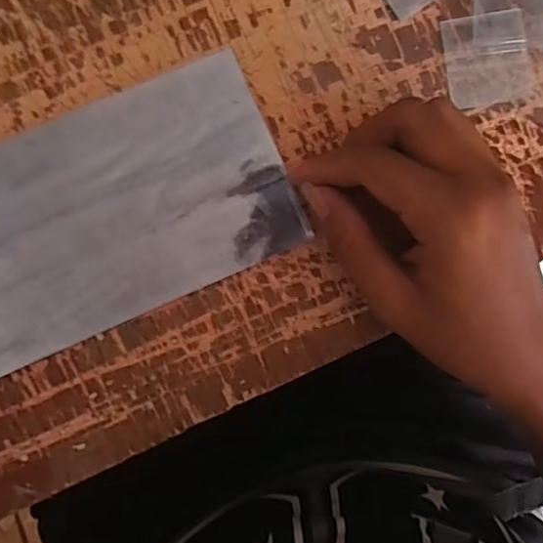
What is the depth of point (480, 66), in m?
0.287
